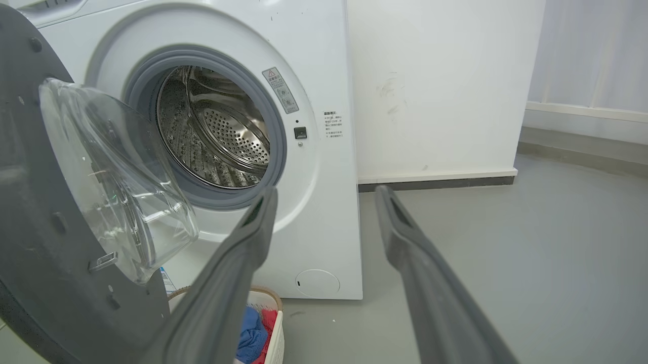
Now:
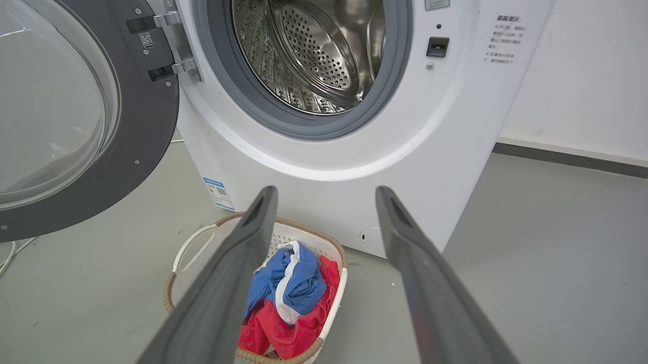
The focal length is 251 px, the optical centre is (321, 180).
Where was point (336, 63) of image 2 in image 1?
[256, 145]
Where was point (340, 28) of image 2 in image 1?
[252, 120]
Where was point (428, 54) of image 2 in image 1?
[296, 137]
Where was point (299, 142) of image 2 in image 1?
[226, 213]
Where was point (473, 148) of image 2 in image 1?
[344, 191]
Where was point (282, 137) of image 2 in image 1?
[211, 211]
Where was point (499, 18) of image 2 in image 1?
[325, 113]
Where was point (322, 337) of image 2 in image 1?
out of view
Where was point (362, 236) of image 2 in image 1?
[298, 283]
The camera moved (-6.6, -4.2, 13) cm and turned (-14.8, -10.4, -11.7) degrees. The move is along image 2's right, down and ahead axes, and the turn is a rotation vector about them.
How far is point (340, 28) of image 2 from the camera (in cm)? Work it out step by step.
Same point in image 1: (252, 120)
Lens distortion: small
Corrected for the turn = (252, 120) rotated by (14.8, 10.4, 11.7) degrees = (316, 39)
Disparity in x = 316 - 340 = -24 px
Pixels from centre = 316 - 321 = -5 px
Depth = (focal length · move right - pixels from centre · move ahead) / disparity = (251 · (-6.6) - (-5) · 13) / (-24) = (-1656.6 - (-65)) / (-24) = -1591.6 / (-24) = 66.3 cm
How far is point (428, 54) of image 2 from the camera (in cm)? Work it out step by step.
Same point in image 1: (296, 137)
Lens distortion: small
Corrected for the turn = (296, 137) rotated by (14.8, 10.4, 11.7) degrees = (359, 66)
Disparity in x = 359 - 428 = -69 px
Pixels from centre = 359 - 321 = 38 px
Depth = (focal length · move right - pixels from centre · move ahead) / disparity = (251 · (-6.6) - 38 · 13) / (-69) = (-1656.6 - 494) / (-69) = -2150.6 / (-69) = 31.2 cm
